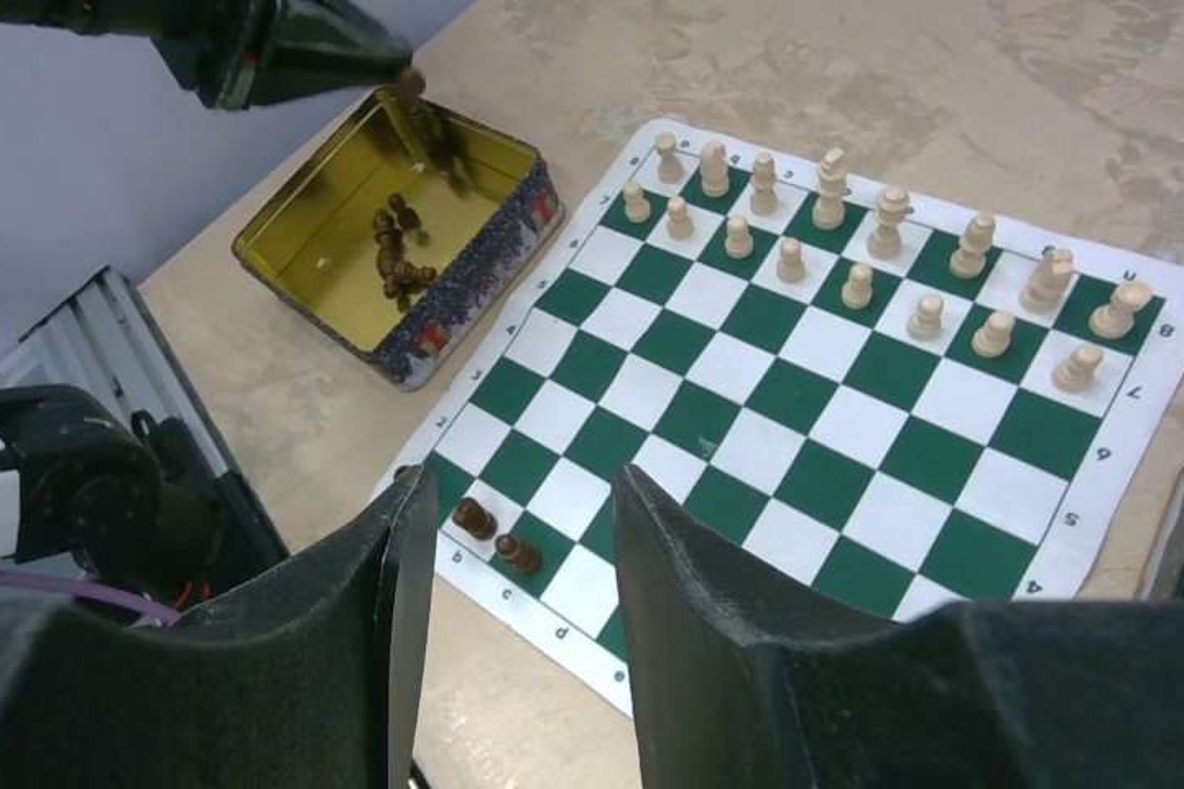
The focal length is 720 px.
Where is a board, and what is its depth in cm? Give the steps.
Position in the image: (888, 459)
Edges: (508, 297), (1084, 577)
Apparent size = √((1084 - 508)² + (577 - 297)²) = 640 px
True size ≈ 33.6 cm
Depth = focal length × true size / apparent size = 720 × 33.6 / 640 = 37.8 cm
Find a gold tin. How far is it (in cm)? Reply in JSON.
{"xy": [472, 179], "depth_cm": 52.5}
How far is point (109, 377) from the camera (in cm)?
55.8
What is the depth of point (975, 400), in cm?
35.7
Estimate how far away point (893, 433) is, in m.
0.362
